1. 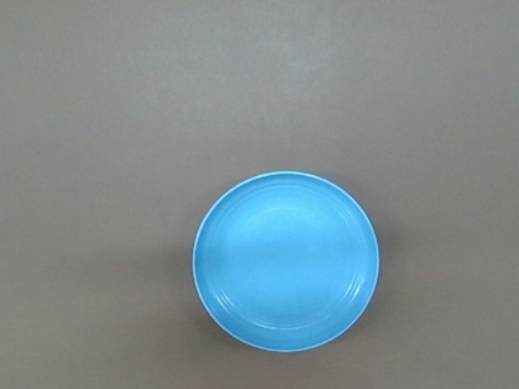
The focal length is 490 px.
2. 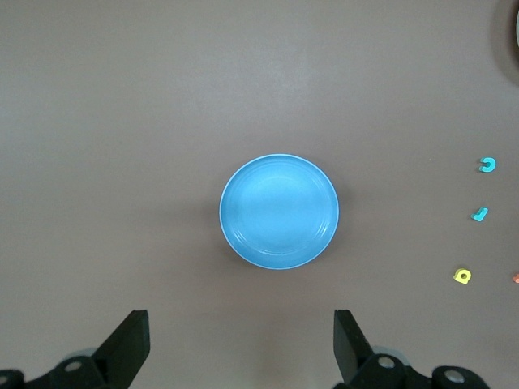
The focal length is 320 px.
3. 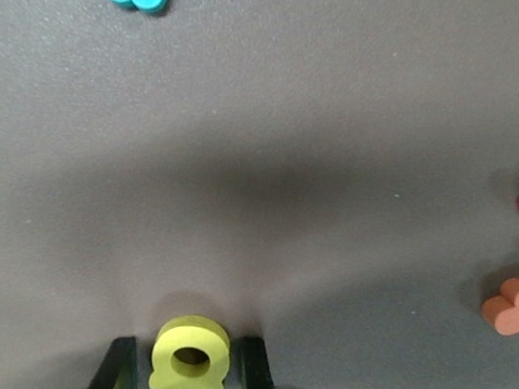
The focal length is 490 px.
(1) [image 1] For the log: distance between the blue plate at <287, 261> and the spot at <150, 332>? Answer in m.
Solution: About 0.178 meters.
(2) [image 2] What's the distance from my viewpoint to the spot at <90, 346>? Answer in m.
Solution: About 0.601 meters.
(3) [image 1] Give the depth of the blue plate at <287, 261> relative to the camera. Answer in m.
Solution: About 0.533 meters.
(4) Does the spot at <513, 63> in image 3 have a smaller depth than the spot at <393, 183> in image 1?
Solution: Yes.
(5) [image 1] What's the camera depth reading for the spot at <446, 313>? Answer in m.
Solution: About 0.545 meters.
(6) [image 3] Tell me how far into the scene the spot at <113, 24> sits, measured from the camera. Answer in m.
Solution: About 0.128 meters.
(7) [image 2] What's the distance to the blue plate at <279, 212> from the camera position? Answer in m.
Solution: About 0.537 meters.
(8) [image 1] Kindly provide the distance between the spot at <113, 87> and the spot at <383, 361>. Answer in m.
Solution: About 0.424 meters.
